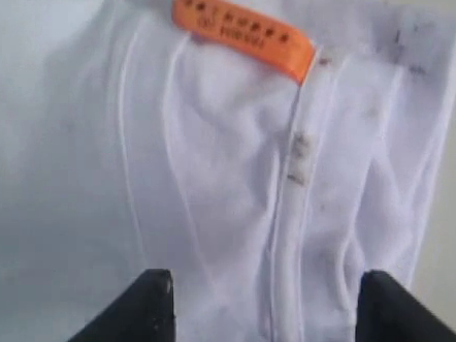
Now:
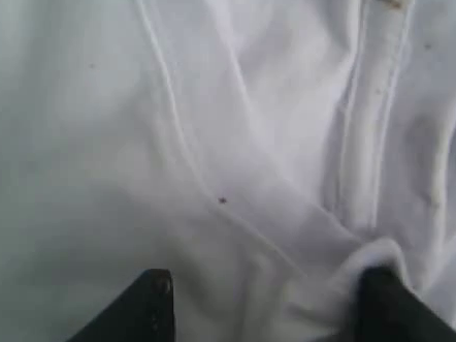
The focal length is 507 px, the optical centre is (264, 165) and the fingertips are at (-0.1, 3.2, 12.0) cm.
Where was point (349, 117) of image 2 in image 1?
[273, 258]
